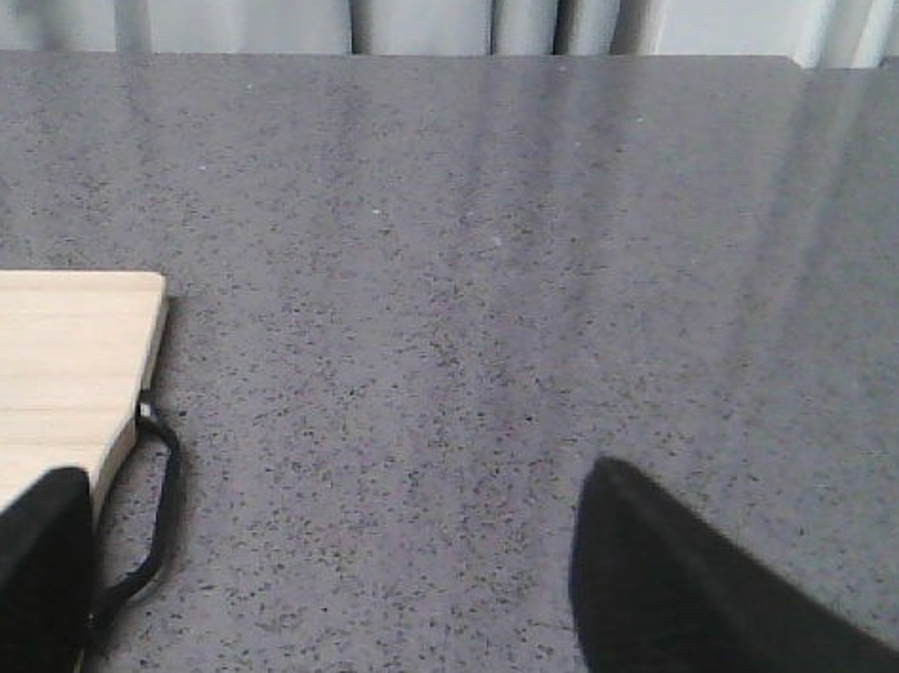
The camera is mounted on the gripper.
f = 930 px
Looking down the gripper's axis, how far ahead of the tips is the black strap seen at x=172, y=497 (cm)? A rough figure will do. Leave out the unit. 20
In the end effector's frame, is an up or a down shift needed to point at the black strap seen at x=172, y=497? down
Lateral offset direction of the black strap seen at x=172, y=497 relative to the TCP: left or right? left
